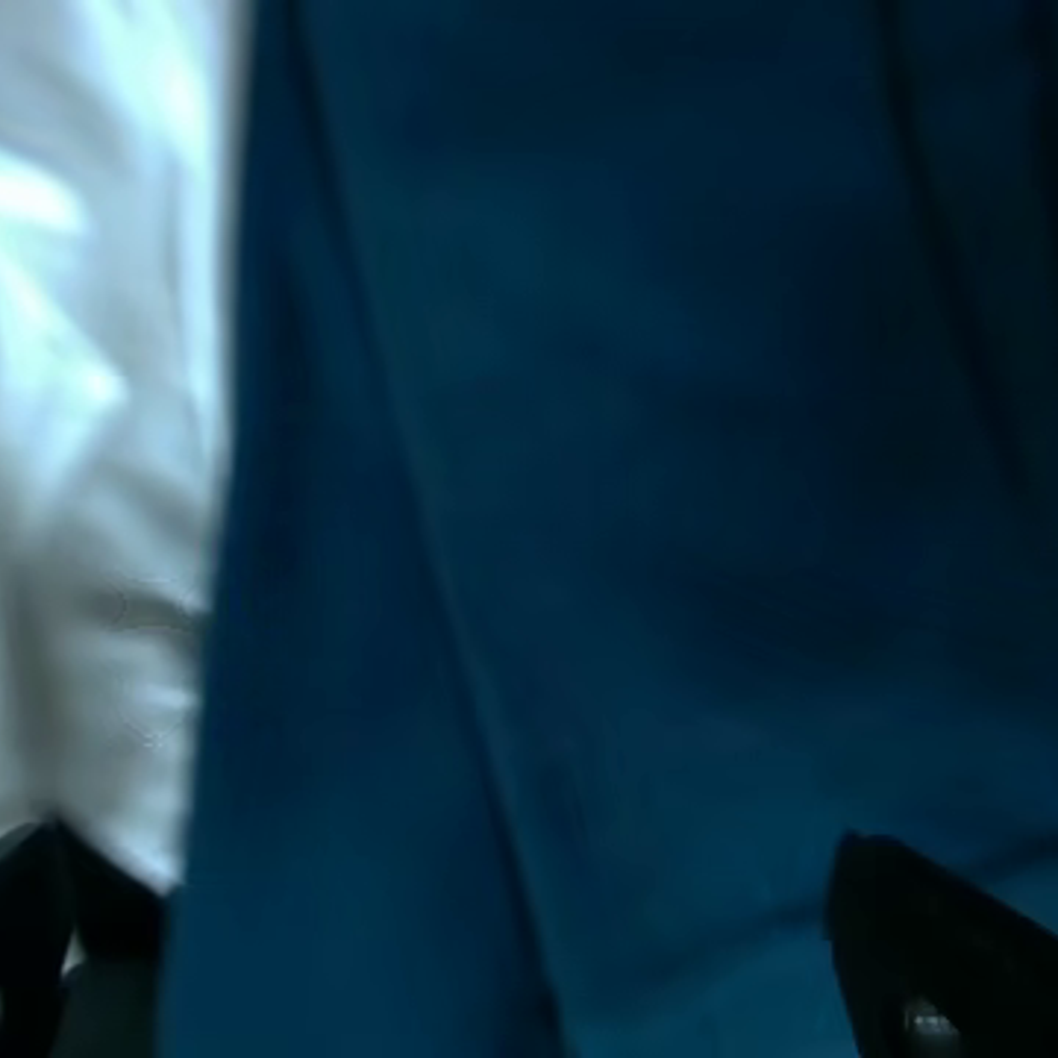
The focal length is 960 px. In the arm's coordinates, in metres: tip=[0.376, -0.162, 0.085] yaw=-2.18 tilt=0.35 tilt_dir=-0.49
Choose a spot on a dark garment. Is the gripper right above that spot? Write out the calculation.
Dark garment: at (824, 445)
Going straight down, the gripper lands at: (487, 691)
Error right in the picture ≈ 0.057 m
Error up in the picture ≈ 0.044 m
Picture right, in the arm's axes = (cos(yaw), sin(yaw)) = (cos(-2.18), sin(-2.18)) = (-0.572, -0.820)
Picture up, in the arm's axes = (-sin(yaw), cos(yaw)) = (0.820, -0.572)
Move = error right × picture right + error up × picture up = 0.057 × (-0.572, -0.820) + 0.044 × (0.820, -0.572) = (0.003, -0.072) m
Goal = tip + move = (0.376, -0.162) + (0.003, -0.072) = (0.379, -0.234) m
Length of the move = √(0.003² + (-0.072)²) = 0.072 m
Lined up (within 0.02 m)? 0.072 ≥ 0.02, so no
